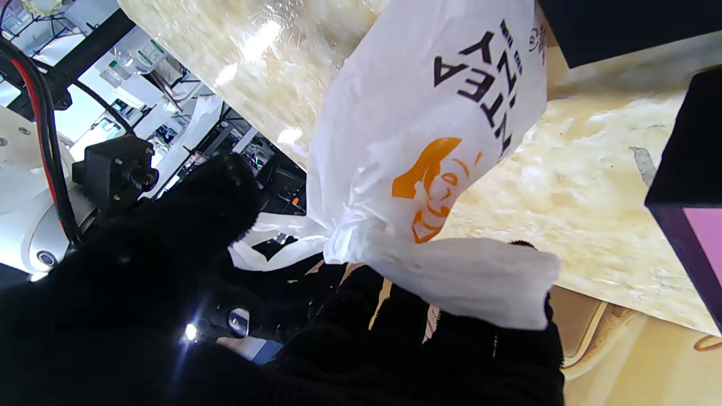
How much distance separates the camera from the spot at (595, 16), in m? 0.122 metres
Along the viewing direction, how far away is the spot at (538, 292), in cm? 8.7 centimetres
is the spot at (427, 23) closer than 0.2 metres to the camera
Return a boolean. true
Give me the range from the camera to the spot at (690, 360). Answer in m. 0.322 metres
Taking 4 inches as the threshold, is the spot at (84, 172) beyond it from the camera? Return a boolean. true
